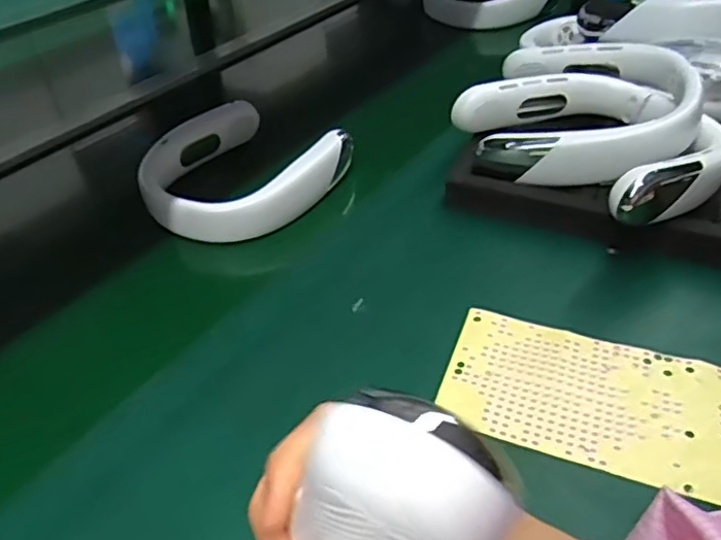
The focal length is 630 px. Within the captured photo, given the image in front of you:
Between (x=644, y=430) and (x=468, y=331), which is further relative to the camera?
(x=468, y=331)

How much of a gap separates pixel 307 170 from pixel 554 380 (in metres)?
0.311

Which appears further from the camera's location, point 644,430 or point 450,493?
point 644,430

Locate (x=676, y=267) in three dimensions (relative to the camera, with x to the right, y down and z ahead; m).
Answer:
(0.275, -0.003, 0.558)

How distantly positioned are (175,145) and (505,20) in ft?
2.083

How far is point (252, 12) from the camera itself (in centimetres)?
214.0

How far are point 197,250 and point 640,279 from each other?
41.4 cm

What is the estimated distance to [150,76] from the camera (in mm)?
2295

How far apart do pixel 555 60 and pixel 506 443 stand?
47.1cm

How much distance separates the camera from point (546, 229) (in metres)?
0.584

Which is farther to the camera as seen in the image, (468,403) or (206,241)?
(206,241)

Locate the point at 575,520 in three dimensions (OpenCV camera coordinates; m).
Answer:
(0.130, 0.152, 0.389)

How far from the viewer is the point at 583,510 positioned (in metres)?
0.391

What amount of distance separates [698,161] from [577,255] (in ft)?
0.403

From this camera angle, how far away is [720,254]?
0.545m

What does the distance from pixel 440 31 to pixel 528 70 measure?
457 millimetres

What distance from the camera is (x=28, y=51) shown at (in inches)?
61.00

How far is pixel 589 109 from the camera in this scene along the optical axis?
705 mm

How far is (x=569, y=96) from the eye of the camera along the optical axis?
70.9cm

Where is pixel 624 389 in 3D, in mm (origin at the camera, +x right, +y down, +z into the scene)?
(184, 83, 446)

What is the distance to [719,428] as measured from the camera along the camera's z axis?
422mm

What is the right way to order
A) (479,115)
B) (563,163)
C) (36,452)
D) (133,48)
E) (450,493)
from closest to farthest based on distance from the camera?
1. (450,493)
2. (36,452)
3. (563,163)
4. (479,115)
5. (133,48)

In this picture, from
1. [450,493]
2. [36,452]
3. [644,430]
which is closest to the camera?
[450,493]
